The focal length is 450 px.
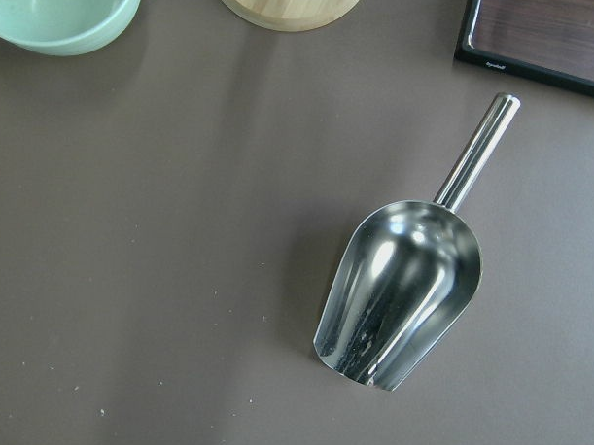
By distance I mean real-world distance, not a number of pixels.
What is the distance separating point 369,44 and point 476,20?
91 millimetres

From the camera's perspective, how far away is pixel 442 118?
37.3 centimetres

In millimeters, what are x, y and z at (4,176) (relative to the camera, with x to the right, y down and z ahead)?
(-235, -37, 360)

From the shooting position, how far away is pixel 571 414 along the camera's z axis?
1.142ft

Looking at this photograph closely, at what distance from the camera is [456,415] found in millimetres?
346

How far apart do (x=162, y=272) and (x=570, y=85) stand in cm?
36.5

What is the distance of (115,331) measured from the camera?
13.72 inches

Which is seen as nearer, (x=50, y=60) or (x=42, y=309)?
(x=42, y=309)

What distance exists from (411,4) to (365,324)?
0.892 feet

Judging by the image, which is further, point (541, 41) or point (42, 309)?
point (541, 41)

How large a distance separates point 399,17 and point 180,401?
0.360 m

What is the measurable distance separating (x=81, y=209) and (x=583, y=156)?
1.354 feet

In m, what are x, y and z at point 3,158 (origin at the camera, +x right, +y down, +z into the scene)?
(-0.237, -0.051, 0.362)

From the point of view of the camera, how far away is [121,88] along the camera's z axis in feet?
1.216

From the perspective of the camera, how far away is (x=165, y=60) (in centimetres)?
37.4

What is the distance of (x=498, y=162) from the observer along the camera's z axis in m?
0.370

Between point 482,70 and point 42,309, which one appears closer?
point 42,309

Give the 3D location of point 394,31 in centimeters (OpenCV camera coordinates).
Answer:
(8.3, -16.3, 38.1)

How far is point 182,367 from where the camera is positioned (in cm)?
34.6

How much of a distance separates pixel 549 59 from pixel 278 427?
1.215 feet

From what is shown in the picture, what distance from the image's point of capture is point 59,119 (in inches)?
14.43
